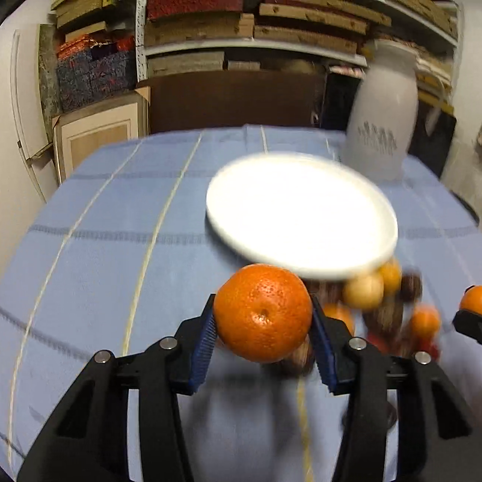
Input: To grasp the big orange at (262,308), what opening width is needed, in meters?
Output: Approximately 0.043 meters.
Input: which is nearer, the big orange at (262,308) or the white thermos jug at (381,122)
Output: The big orange is closer to the camera.
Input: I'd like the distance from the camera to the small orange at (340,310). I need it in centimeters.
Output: The camera is 18.4 centimeters from the small orange at (340,310).
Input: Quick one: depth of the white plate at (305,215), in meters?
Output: 0.311 meters or so.
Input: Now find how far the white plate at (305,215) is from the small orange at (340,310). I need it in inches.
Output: Estimated: 6.3 inches.
